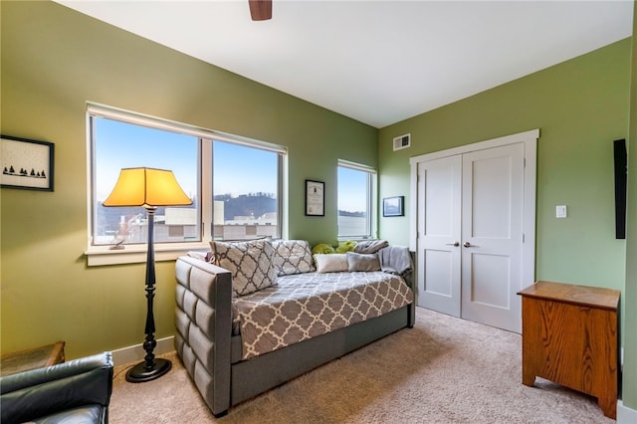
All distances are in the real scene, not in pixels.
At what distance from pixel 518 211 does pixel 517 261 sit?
51 cm

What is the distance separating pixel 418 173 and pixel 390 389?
2667mm

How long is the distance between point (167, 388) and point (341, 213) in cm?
272

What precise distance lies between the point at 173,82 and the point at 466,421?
3.24m

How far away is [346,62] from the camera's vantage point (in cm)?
252

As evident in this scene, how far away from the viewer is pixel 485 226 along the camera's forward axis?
118 inches

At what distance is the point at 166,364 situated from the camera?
2.01 metres

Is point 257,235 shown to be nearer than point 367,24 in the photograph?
No

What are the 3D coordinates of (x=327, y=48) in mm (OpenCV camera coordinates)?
(81, -1406, 2311)

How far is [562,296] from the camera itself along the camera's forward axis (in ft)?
5.89

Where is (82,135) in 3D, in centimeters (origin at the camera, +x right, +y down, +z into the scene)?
(-172, -56, 196)

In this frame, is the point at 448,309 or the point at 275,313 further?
the point at 448,309

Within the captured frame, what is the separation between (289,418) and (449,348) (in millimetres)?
1580

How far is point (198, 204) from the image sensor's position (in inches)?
102

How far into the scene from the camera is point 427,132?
11.7 feet

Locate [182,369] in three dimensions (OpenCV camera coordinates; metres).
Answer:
(-1.02, 1.18, 2.01)

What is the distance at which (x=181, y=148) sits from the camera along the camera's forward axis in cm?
251

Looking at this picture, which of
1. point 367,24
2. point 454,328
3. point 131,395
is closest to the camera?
point 131,395

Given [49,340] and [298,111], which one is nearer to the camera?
[49,340]

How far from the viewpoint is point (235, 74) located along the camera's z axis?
8.94 feet

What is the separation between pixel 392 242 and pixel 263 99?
2600 mm

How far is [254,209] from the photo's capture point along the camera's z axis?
117 inches

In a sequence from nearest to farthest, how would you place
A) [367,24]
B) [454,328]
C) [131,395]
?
[131,395] → [367,24] → [454,328]
